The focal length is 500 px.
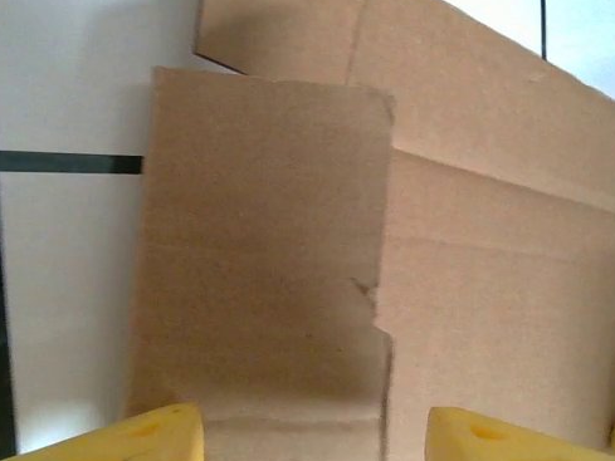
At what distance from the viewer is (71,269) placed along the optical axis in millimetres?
101

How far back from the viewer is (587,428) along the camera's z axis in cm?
23.2

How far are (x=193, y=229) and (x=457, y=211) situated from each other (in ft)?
0.349

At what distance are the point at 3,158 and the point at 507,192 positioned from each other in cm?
16.7

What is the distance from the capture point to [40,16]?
0.323 feet

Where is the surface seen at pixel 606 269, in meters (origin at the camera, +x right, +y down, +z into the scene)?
(0.148, 0.019, 0.244)

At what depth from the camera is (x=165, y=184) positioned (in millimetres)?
98

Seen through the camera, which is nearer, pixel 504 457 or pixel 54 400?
pixel 504 457

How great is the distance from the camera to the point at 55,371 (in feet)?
0.323

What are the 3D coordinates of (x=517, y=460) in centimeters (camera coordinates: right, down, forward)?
(3.0, 3.3, 7.0)

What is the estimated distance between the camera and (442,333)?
0.169 meters

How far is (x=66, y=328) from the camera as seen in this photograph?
0.100 meters

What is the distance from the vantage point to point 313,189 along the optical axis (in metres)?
0.107

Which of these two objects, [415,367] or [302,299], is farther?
[415,367]

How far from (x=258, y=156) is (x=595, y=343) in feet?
0.697

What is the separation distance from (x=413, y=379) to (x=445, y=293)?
3.2 centimetres

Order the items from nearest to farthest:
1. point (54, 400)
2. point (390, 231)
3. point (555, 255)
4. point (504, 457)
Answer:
point (504, 457) < point (54, 400) < point (390, 231) < point (555, 255)

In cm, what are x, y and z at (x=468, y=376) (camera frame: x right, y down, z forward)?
(5.8, 5.3, 17.8)

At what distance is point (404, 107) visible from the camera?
15.9 centimetres

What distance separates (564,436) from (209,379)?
19.0cm

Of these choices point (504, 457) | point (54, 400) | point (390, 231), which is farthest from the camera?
point (390, 231)

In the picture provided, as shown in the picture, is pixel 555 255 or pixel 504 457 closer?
pixel 504 457

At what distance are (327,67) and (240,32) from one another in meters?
0.028
